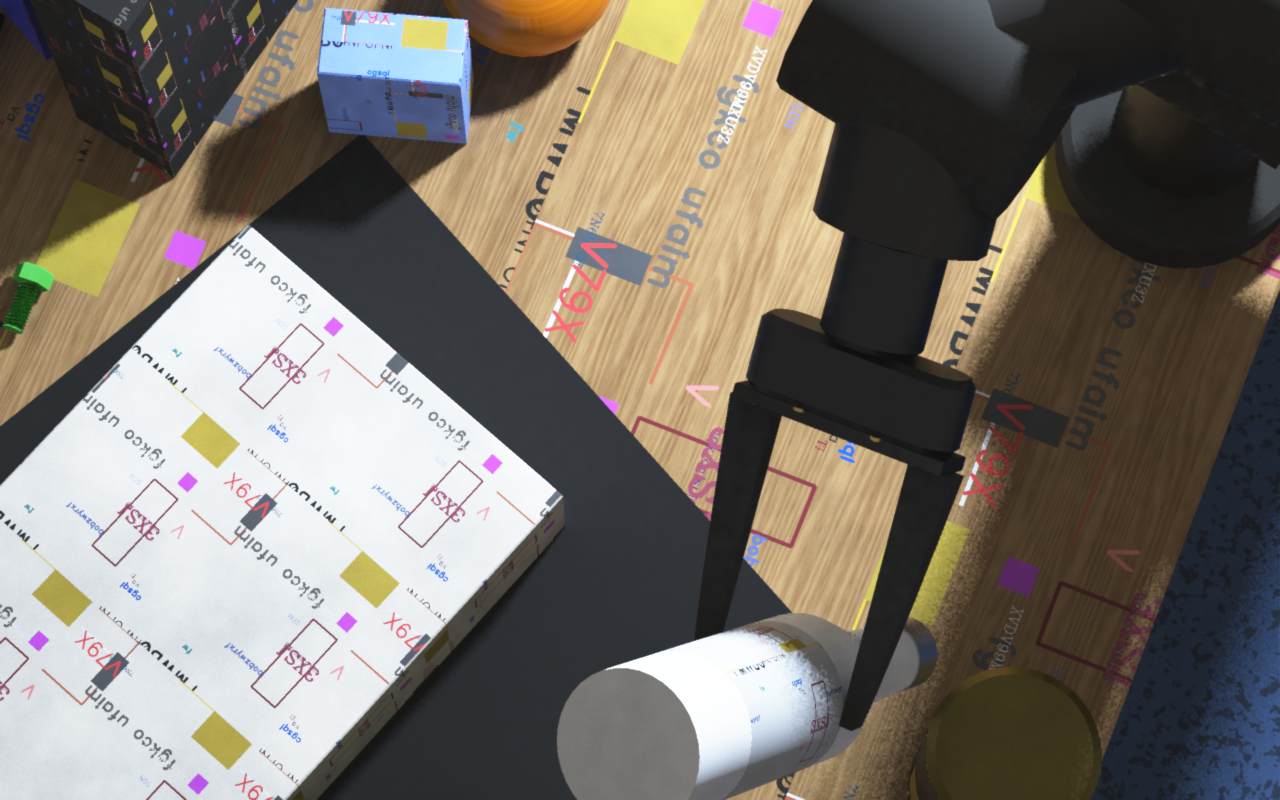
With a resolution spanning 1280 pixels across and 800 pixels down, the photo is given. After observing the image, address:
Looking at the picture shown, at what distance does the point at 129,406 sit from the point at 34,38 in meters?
0.198

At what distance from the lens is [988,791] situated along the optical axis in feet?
5.435

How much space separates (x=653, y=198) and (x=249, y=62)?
198 mm

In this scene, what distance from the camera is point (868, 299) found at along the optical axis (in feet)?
4.891

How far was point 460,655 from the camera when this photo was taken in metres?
1.781

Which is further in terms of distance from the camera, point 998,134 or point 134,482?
point 134,482

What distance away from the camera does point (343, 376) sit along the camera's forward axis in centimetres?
175.1

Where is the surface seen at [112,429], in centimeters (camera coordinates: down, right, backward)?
(1.3, -23.1, -174.4)

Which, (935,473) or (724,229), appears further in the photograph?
(724,229)

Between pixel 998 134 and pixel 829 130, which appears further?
pixel 829 130

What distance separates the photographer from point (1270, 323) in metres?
2.456

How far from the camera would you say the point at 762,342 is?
1524 mm

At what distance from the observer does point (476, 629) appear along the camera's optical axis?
70.26 inches

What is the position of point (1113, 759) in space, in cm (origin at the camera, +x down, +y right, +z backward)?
(21.5, 28.4, -238.6)

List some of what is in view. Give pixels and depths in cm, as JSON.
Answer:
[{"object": "bolt", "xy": [26, 294], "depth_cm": 181.1}, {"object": "bottle", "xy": [724, 710], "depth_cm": 145.7}]

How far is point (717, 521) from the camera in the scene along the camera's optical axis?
155.1 centimetres

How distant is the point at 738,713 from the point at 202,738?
33.3cm

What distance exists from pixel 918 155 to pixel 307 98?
466 mm
